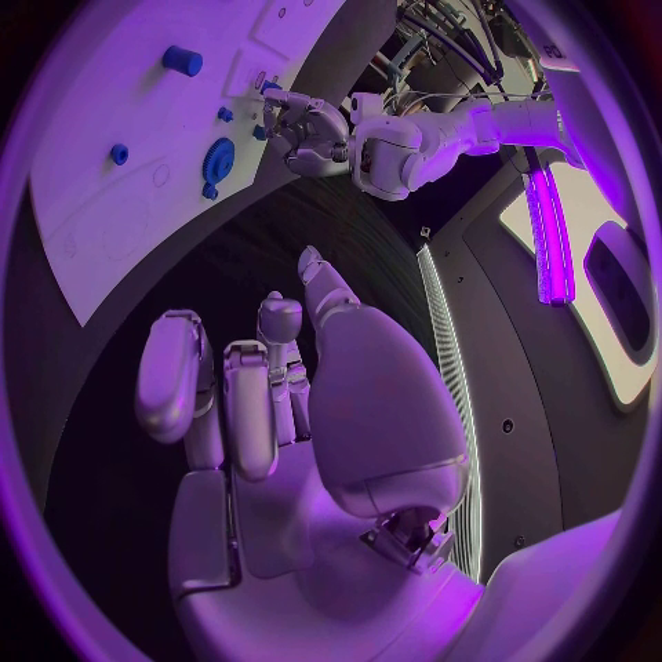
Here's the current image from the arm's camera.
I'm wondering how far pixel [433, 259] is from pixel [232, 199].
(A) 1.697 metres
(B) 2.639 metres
B
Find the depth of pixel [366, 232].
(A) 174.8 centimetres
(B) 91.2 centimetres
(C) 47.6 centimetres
A
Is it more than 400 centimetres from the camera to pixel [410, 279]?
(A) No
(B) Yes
A
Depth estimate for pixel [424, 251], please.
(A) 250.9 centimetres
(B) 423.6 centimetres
A
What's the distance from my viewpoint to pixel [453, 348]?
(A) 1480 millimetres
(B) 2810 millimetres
A
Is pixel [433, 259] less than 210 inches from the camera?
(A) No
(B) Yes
B
